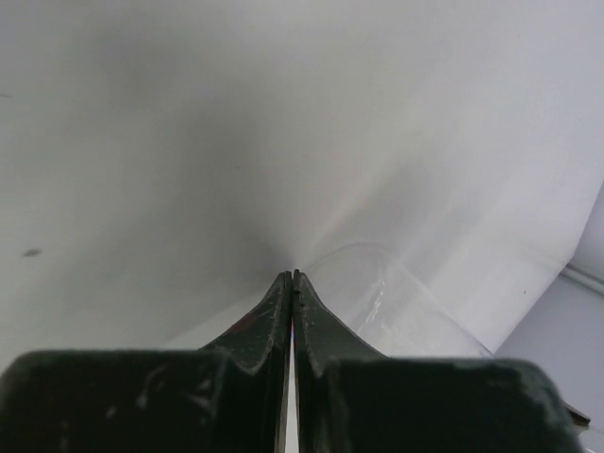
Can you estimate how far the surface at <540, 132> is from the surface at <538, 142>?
About 1.0 centimetres apart.
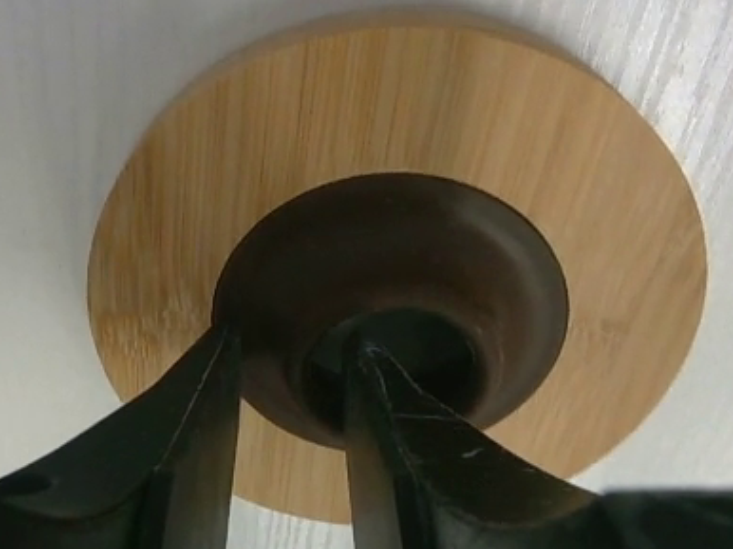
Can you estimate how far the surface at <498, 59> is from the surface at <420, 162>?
About 2.1 centimetres apart.
